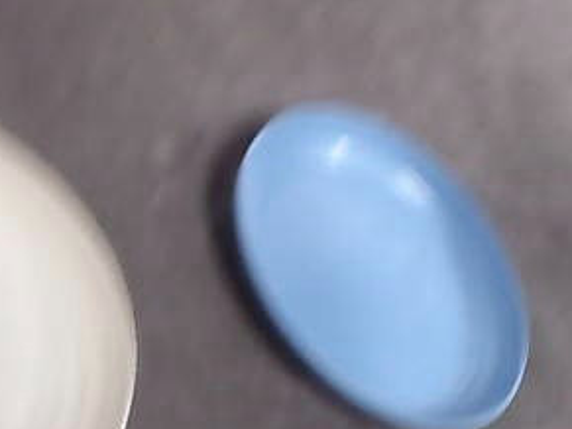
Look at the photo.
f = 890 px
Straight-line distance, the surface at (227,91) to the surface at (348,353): 0.17 m.
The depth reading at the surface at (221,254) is 0.44 m.
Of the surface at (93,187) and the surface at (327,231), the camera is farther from the surface at (327,231).
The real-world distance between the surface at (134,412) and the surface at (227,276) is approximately 0.09 m.
